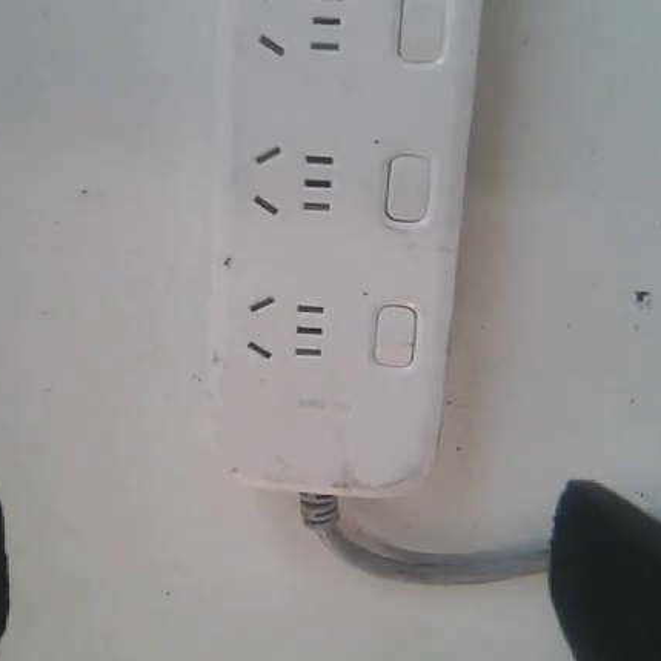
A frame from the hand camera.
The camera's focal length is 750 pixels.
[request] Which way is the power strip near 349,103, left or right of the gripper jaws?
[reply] Right
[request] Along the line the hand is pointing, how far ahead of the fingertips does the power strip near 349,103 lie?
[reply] 11.3 centimetres
